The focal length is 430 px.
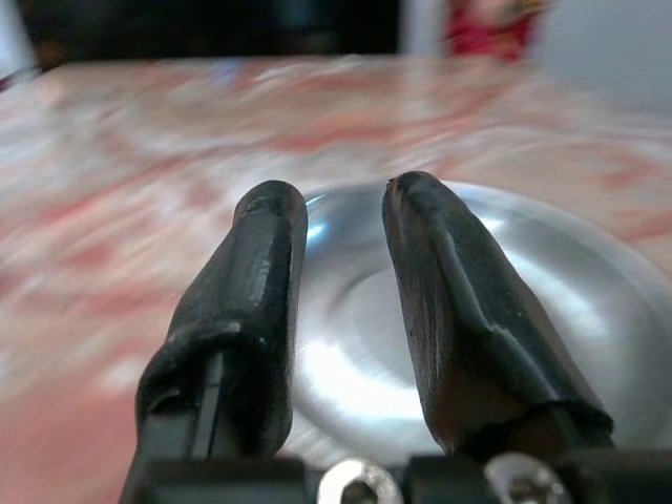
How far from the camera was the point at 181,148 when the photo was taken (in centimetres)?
42.8

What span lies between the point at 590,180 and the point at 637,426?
25.9cm

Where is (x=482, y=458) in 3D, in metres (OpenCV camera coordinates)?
(0.025, 0.037, 0.072)

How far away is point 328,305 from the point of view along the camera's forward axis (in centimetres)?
21.2

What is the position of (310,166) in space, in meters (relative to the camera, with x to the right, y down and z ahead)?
(-0.022, -0.068, 0.377)

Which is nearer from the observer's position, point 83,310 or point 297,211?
point 297,211

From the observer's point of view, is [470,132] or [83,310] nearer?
[83,310]

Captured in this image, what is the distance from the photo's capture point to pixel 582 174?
1.190 feet

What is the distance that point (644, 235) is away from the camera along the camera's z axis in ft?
0.90

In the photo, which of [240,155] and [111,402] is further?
[240,155]

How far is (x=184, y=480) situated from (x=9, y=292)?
25.0 cm

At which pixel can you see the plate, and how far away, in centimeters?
(588, 295), 20.3 centimeters

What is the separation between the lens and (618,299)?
0.19 m

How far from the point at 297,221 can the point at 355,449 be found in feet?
0.33

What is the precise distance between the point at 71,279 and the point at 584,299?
0.914 feet

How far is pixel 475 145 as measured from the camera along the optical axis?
0.42 m

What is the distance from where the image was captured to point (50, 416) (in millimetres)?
170

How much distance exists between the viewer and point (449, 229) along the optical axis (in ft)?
0.23
